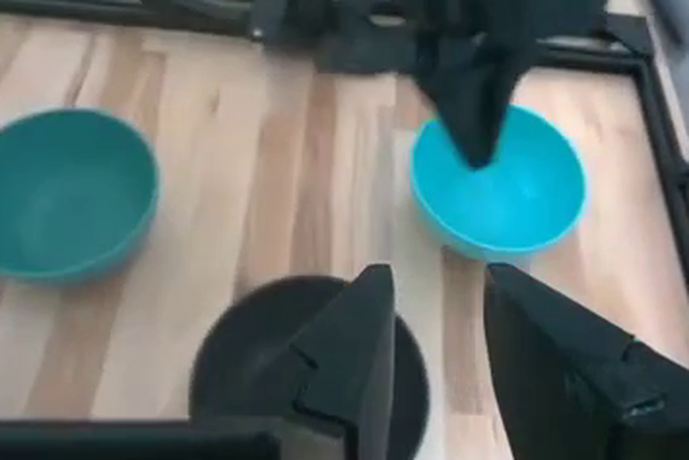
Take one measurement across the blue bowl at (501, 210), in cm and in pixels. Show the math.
True size ≈ 14.3 cm
Edges: (417, 200), (583, 172)
Size in pixels = √((583 - 417)² + (200 - 172)²) = 168 px
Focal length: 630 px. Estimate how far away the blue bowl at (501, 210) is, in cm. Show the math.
Depth = focal length · true size / size in pixels = 630 · 14.3 / 168 = 53.6 cm
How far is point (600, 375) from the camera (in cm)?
6.7
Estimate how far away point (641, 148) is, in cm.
65.8
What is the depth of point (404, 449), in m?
0.395
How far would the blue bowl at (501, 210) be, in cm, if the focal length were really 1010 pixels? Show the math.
Depth = focal length · true size / size in pixels = 1010 · 14.3 / 168 = 86.0 cm
